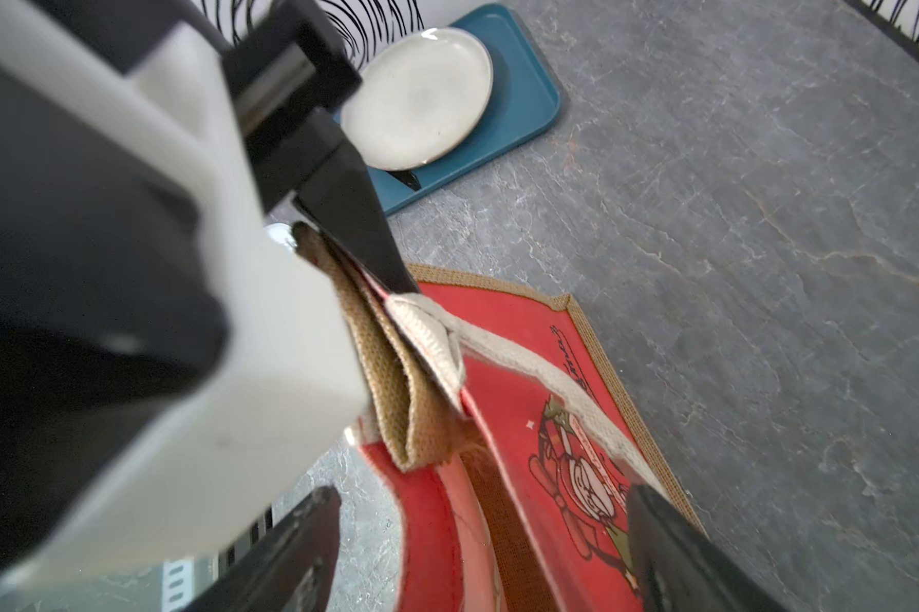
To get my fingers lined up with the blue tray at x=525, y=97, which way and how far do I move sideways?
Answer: 4.5 cm right, roughly.
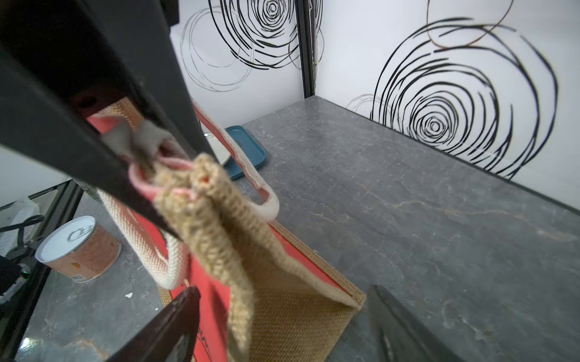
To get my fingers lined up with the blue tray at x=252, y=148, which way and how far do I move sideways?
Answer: 8.4 cm left, roughly.
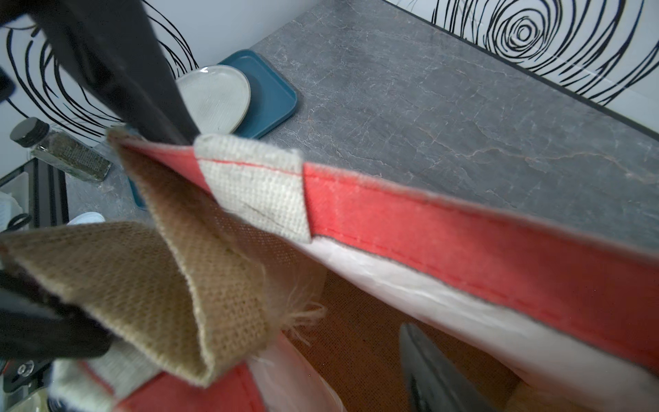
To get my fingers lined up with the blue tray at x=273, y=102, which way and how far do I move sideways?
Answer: 9.2 cm left, roughly.
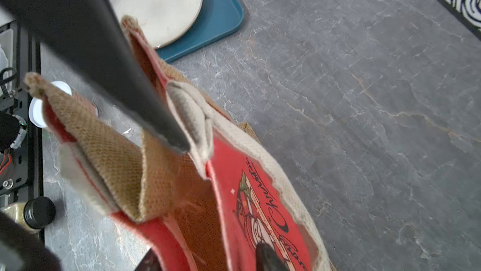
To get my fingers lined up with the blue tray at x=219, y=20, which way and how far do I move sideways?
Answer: 1.3 cm right, roughly.
